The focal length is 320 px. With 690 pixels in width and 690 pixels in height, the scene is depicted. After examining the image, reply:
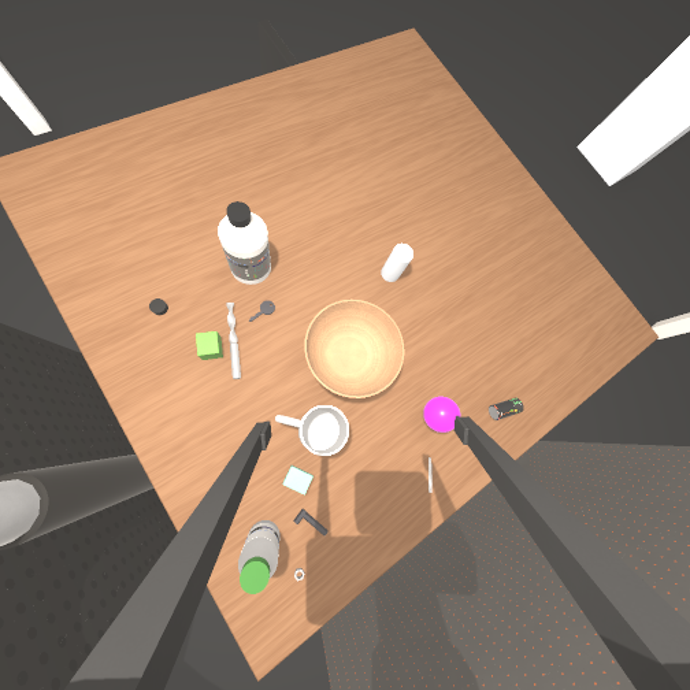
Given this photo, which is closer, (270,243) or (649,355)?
(270,243)

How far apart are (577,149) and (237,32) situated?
195.1 centimetres

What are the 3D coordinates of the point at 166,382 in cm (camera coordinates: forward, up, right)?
(48.6, -5.8, -27.3)

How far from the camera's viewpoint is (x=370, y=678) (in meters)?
0.663

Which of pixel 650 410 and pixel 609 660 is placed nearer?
pixel 609 660

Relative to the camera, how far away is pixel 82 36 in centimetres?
151.8

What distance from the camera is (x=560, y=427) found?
1.423m

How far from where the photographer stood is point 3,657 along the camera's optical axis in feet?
1.420

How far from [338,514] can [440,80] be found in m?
0.926

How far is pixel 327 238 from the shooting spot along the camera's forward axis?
0.597 metres

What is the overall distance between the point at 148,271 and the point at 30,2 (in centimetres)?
211.6

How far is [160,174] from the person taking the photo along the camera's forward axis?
0.573 metres

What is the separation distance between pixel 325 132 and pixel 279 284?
0.345 metres

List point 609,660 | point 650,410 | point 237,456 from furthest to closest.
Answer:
point 650,410 → point 609,660 → point 237,456

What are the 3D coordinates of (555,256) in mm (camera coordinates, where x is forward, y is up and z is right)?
(677, 181, 431)

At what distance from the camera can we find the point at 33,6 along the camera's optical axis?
1514 millimetres

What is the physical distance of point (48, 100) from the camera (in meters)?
1.405

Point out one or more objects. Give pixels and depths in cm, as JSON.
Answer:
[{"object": "bowl", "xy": [353, 348], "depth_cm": 54.7}, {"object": "block", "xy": [297, 479], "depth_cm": 46.4}, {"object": "bottle", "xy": [259, 556], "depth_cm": 34.9}, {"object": "ball", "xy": [441, 414], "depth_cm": 49.2}, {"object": "mug", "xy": [321, 429], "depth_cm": 50.4}, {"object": "hex key", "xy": [310, 520], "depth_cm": 46.4}]
